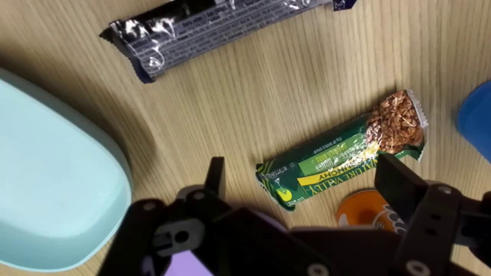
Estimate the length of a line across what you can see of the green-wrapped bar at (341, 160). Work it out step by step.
Physical size ~ 13.1 cm
Opposite edges: (271, 197), (425, 117)
Size in the image = sqrt((425 - 271)**2 + (197 - 117)**2) = 174 px
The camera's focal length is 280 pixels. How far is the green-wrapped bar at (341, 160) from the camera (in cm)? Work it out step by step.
Distance from the camera = focal length * physical size / size in the image = 280 * 13.1 / 174 = 21.1 cm
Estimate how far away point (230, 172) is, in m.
0.251
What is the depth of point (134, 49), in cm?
18.3
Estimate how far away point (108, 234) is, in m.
0.252
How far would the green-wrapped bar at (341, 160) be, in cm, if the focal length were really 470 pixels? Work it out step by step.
Distance from the camera = focal length * physical size / size in the image = 470 * 13.1 / 174 = 35.4 cm
